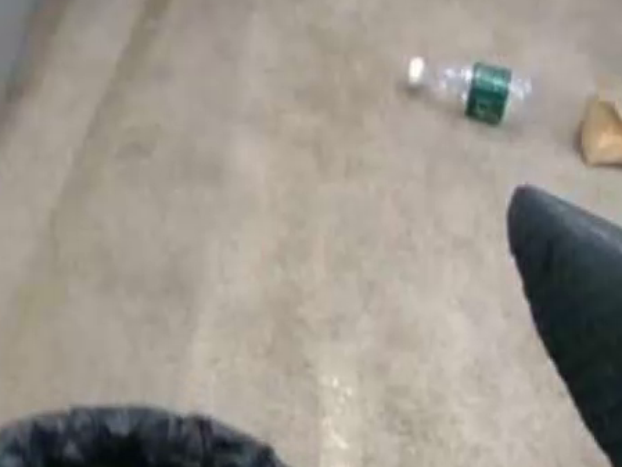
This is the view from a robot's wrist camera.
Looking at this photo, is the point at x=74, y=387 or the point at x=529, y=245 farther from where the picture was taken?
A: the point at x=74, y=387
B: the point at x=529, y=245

A: the point at x=74, y=387

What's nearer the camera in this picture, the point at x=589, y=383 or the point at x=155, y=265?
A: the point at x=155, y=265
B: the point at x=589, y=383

B: the point at x=589, y=383

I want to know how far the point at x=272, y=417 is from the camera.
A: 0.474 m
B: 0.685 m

B: 0.685 m

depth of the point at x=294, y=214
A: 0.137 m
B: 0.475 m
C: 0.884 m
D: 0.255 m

C: 0.884 m

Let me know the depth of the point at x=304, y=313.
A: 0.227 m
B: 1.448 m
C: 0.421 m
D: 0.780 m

D: 0.780 m

